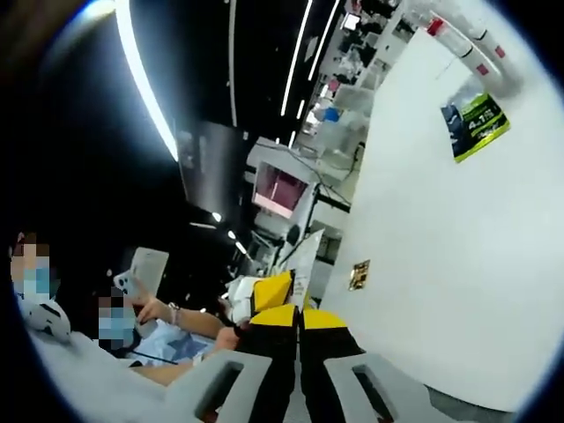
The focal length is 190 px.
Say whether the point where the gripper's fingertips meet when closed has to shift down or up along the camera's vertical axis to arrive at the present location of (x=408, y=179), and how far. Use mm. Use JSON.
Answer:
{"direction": "up", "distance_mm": 138}

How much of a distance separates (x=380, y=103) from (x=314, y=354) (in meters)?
0.96

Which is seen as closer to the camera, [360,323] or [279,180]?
[360,323]

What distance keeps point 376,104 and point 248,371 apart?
3.390ft

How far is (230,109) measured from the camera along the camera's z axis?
2.95 meters

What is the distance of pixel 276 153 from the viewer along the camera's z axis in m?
4.62

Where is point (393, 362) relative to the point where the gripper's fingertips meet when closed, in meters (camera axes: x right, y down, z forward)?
(0.114, 0.124, 0.031)

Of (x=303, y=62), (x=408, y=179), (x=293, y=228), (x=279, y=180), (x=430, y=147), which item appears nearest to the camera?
(x=430, y=147)

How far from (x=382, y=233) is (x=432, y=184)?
14.8 cm

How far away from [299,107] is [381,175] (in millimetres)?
5849

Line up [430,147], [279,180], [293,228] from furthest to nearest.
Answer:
1. [279,180]
2. [293,228]
3. [430,147]

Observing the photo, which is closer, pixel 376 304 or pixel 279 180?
pixel 376 304

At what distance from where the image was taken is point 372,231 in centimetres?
39.7

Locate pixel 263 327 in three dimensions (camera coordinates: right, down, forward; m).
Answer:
(-0.015, 0.053, 0.081)

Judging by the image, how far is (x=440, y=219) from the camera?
19.8 cm

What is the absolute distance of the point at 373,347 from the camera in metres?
0.21

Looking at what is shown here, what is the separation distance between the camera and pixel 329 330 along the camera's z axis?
79 mm

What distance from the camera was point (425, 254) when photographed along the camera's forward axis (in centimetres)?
20.7

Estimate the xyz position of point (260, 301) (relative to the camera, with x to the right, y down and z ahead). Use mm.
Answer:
(-27, 66, 140)

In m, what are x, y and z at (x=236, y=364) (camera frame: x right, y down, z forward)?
(-0.021, 0.054, 0.052)

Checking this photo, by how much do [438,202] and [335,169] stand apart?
347.9 cm

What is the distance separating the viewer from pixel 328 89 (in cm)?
451.6

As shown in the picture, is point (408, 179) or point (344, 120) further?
point (344, 120)

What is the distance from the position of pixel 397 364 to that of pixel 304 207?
610mm

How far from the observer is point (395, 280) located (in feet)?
0.81

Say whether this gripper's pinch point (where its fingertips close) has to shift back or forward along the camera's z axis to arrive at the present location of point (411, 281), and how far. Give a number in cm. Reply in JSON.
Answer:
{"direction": "forward", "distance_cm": 8.5}

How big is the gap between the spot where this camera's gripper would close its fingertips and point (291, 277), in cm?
2.0
